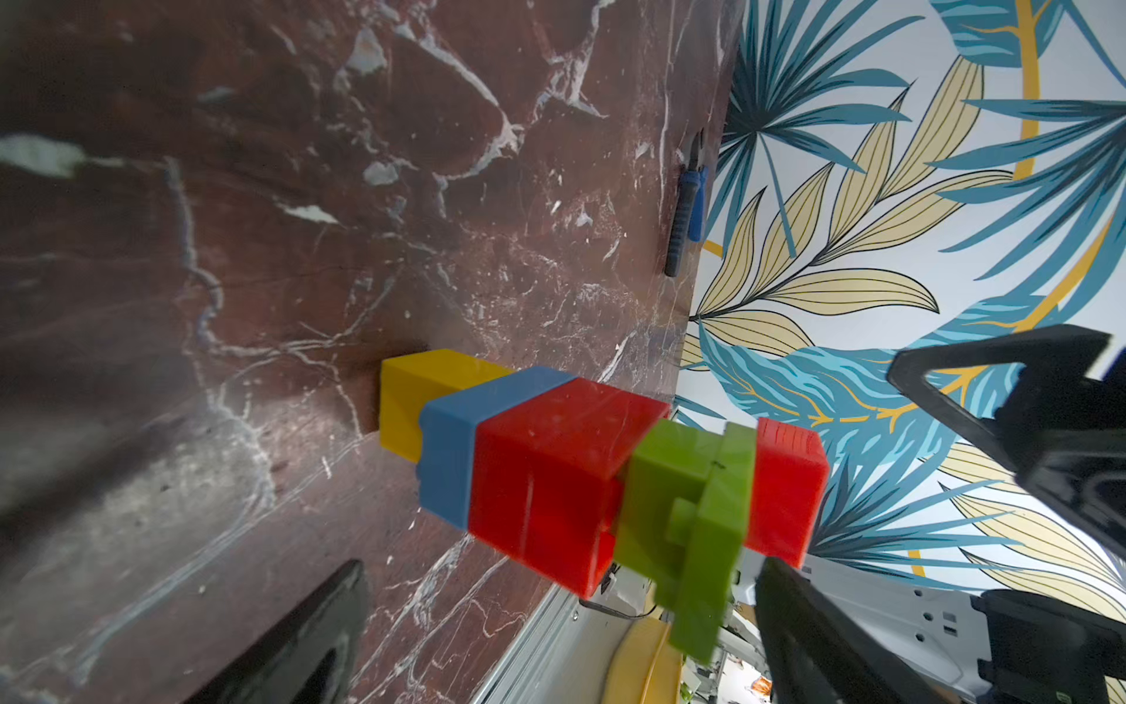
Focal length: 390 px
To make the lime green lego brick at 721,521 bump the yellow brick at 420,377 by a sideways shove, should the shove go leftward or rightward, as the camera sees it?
leftward
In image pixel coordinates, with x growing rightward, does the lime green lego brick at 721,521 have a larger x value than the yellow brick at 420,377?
yes
